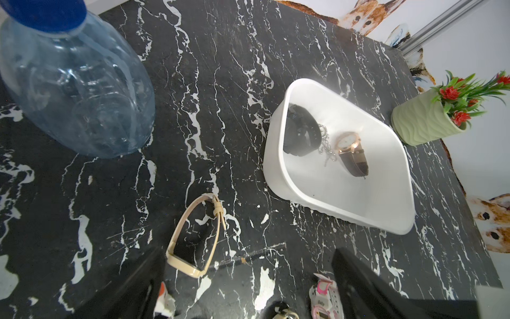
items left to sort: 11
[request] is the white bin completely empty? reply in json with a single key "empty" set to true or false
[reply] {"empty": false}
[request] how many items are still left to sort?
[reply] there are 11 items left to sort.
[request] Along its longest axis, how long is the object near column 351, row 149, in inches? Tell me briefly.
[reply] 3.0 inches.
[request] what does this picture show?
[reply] it's a gripper's view of a black and white marbled tabletop with assorted household things on it.
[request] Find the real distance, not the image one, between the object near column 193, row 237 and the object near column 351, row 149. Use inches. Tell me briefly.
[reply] 10.6 inches or so.
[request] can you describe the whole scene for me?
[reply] a dark marbled surface holds a white bin with a couple of items inside, a big clear blue bottle with a blue cap, and a small potted plant with red flowers. a thin tan loop lies near the middle, with a few small colourful things along the bottom edge. dark gripper fingers show at the bottom, and there are animal pictures along the far edges.
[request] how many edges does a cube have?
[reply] twelve edges
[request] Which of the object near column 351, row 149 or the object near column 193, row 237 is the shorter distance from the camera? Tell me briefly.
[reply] The object near column 193, row 237 is nearer.
